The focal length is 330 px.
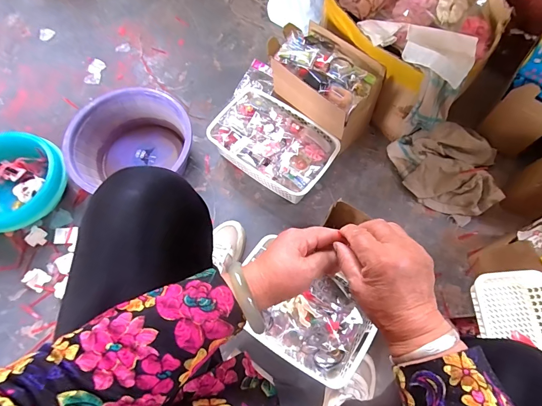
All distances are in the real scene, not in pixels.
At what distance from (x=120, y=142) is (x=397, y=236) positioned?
81.6cm

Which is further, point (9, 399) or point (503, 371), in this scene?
point (503, 371)

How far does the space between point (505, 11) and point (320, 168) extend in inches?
21.75

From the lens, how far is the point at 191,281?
1.078 ft

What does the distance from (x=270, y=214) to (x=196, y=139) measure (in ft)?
0.959

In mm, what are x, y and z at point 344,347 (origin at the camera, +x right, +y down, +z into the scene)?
(155, 300, 667)

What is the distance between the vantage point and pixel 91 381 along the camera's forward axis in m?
0.267

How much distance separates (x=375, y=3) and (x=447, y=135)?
0.364 m

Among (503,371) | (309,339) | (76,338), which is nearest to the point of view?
(76,338)

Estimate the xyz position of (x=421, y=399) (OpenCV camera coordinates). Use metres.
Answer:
(0.126, 0.165, 0.265)

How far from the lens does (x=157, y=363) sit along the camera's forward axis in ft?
0.927

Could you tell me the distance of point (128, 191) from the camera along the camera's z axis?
0.361 meters

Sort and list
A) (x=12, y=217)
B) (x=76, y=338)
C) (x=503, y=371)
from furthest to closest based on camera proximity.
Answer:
1. (x=12, y=217)
2. (x=503, y=371)
3. (x=76, y=338)

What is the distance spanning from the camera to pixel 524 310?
550mm

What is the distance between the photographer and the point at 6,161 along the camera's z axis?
84.4cm

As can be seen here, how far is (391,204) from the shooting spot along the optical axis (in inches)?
32.99

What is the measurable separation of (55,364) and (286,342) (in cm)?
46.8

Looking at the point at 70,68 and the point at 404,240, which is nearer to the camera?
the point at 404,240

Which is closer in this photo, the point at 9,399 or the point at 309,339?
the point at 9,399

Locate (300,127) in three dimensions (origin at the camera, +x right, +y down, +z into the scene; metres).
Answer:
(0.078, -0.190, 0.819)

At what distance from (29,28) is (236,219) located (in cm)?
89.4

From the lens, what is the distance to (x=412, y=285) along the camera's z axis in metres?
0.282

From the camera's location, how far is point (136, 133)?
0.909 m
